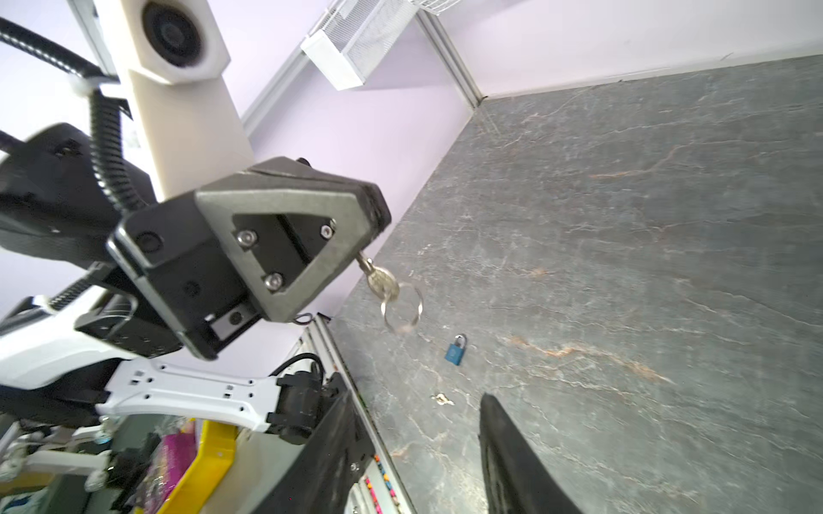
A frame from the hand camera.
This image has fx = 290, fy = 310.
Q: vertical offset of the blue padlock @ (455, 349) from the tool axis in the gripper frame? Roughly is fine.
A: Down: 10in
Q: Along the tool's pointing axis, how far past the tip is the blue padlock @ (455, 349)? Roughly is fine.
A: 11in
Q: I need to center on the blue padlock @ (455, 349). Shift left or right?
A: Right
